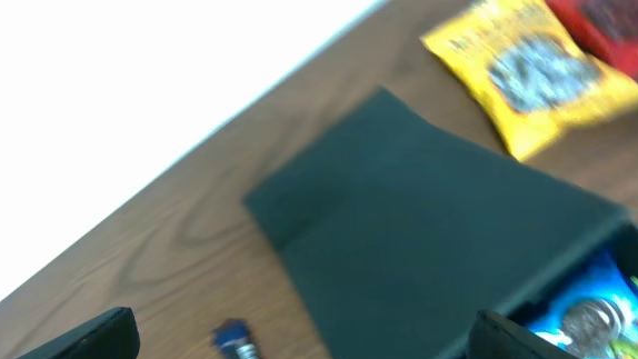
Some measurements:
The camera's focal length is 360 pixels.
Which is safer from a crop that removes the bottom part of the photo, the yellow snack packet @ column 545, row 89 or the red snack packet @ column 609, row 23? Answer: The red snack packet
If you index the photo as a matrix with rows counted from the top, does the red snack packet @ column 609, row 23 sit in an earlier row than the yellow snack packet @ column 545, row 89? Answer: Yes
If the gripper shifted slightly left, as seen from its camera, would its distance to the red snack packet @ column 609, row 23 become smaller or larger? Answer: Larger
